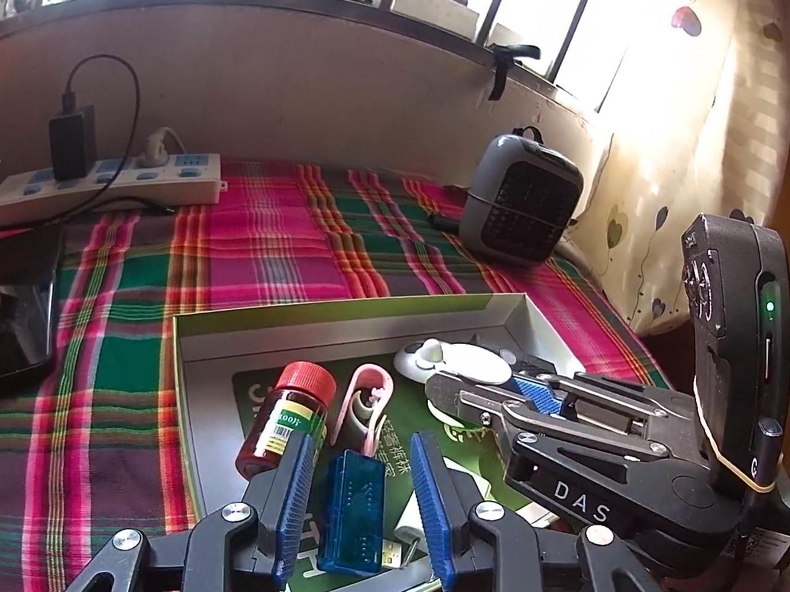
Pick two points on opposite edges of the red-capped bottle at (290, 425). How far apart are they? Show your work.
Real size ≈ 2.9 cm
Edges: (259, 410), (323, 441)
Apparent size = √((323 - 259)² + (441 - 410)²) = 71 px
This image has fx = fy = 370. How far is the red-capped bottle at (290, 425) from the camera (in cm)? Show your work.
Distance = focal length · real size / apparent size = 370 · 2.9 / 71 = 15.1 cm
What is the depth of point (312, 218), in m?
0.32
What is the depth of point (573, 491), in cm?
9.2
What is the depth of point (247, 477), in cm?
14.2
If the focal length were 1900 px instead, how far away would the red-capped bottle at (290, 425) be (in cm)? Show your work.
Distance = focal length · real size / apparent size = 1900 · 2.9 / 71 = 77.6 cm
